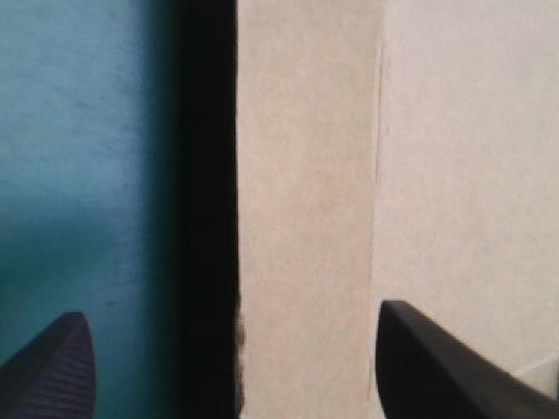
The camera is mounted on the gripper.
Forward gap along the tool axis between gripper tips and the teal-green cover at x=29, y=160? Tell me briefly.
Looks like 5.7 cm.
Tell me how to nudge the arm so it's aiming right at the teal-green cover at x=29, y=160. Tell me briefly.
That's 6.1 cm to the left and 2.6 cm up.
